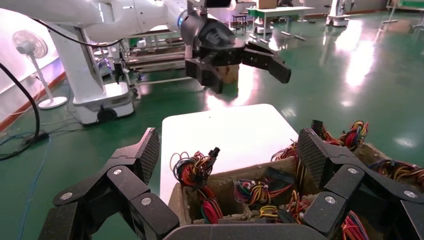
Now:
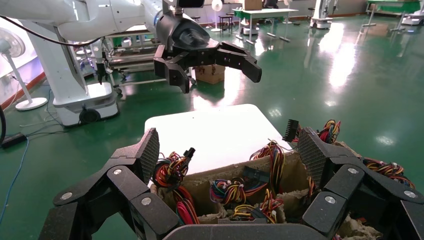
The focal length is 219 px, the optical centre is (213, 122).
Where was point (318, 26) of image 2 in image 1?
[335, 23]
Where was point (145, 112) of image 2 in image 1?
[160, 111]
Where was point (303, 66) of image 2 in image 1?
[319, 65]
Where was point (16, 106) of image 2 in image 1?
[39, 105]
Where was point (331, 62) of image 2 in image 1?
[348, 61]
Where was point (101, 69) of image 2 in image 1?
[118, 69]
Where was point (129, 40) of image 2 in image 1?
[144, 41]
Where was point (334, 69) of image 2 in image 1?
[351, 68]
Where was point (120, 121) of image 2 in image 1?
[135, 120]
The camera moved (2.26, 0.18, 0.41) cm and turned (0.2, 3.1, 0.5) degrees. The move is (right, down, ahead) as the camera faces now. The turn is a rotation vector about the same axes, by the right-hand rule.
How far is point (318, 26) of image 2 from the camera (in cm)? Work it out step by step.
Match in image 1: (335, 23)
Lens distortion: small
Corrected for the turn = (335, 23) rotated by (-0.2, -3.1, -0.5) degrees = (319, 26)
Disparity in x = 319 − 318 = 1 px, too small to triangulate
Depth by eye ≈ 683.5 cm
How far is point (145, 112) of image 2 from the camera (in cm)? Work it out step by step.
Match in image 1: (160, 111)
Lens distortion: small
Corrected for the turn = (160, 111) rotated by (-0.2, -3.1, -0.5) degrees = (147, 112)
Disparity in x = 147 − 145 = 2 px, too small to triangulate
Depth by eye ≈ 250.0 cm
